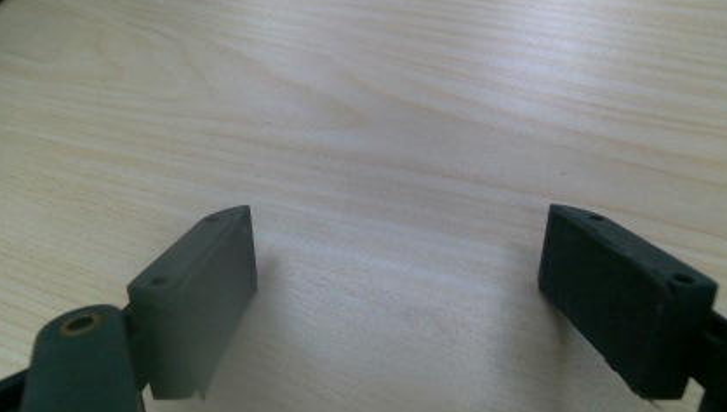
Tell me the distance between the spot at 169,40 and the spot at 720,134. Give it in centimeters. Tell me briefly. Roughly 20.9 cm in a straight line.
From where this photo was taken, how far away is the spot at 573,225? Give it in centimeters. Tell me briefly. About 7.9 cm.
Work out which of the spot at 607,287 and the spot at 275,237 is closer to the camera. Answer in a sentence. That would be the spot at 607,287.
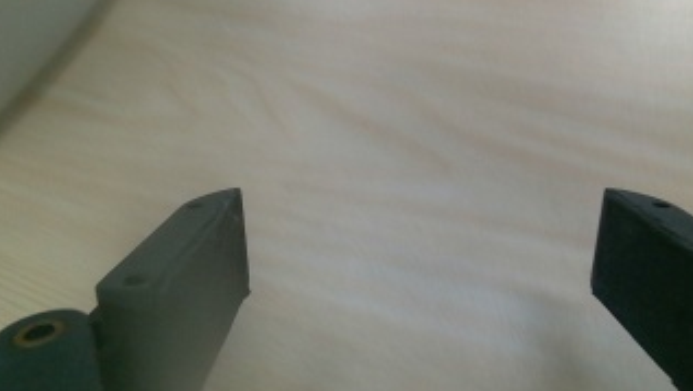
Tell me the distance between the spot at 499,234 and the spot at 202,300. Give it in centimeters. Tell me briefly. Roughly 9.2 cm in a straight line.
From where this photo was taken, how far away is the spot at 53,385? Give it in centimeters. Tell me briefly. About 5.3 cm.
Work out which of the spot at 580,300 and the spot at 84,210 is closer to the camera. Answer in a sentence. That would be the spot at 580,300.
